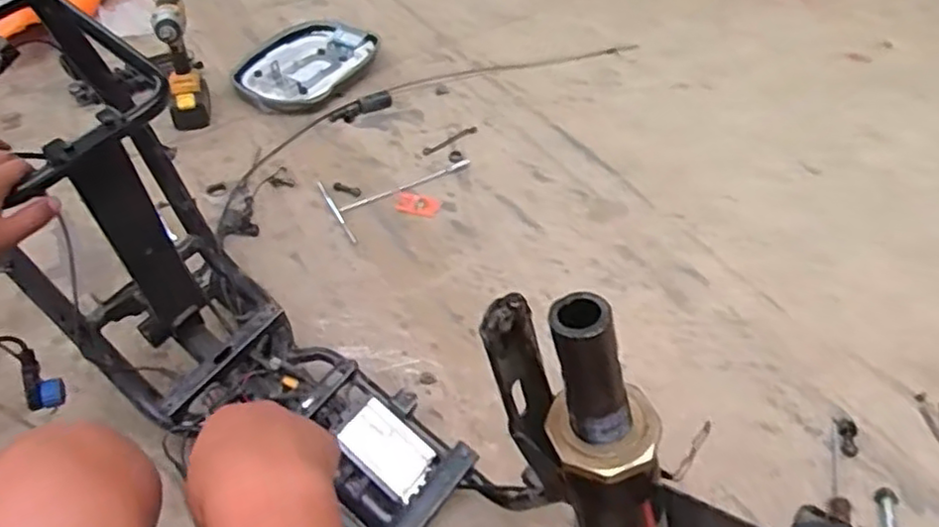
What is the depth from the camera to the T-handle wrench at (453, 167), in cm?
126.0
